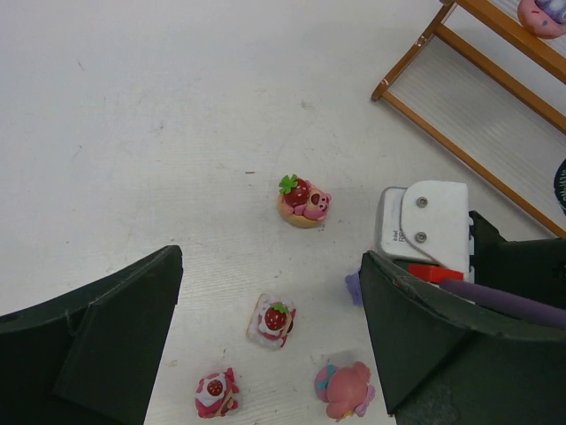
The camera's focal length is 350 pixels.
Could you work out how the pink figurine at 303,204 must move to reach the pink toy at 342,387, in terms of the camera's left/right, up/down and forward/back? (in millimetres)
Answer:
33 millimetres right, then 177 millimetres down, then 64 millimetres back
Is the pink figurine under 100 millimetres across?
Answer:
yep
